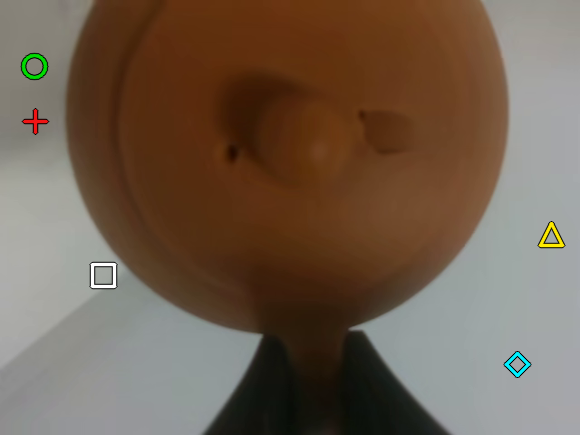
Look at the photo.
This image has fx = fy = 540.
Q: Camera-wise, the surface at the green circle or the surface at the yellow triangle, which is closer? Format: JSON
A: {"value": "surface at the green circle"}
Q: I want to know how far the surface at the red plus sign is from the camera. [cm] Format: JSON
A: {"value_cm": 19.7}
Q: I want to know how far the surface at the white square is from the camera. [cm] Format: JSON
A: {"value_cm": 39.6}
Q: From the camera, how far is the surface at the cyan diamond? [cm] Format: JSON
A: {"value_cm": 43.3}
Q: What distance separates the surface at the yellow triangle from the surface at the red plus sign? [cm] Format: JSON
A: {"value_cm": 36.3}
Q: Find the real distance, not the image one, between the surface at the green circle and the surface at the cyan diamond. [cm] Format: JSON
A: {"value_cm": 40.2}
